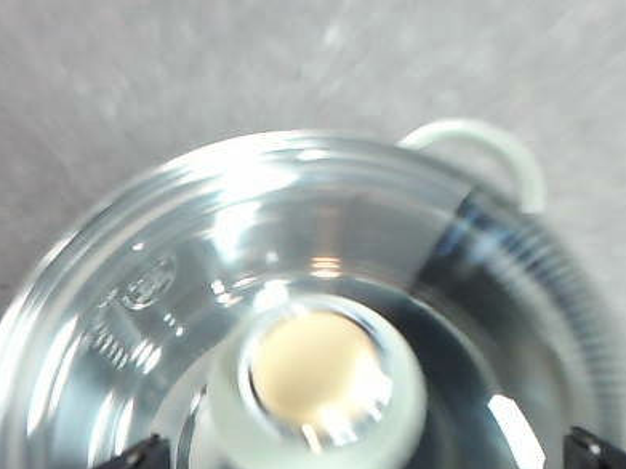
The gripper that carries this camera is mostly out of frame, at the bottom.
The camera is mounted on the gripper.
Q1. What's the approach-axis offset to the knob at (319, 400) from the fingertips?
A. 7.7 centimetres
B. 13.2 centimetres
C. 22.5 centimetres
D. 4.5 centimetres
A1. A.

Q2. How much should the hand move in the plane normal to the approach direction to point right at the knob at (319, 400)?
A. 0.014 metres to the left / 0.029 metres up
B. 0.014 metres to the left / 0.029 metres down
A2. B.

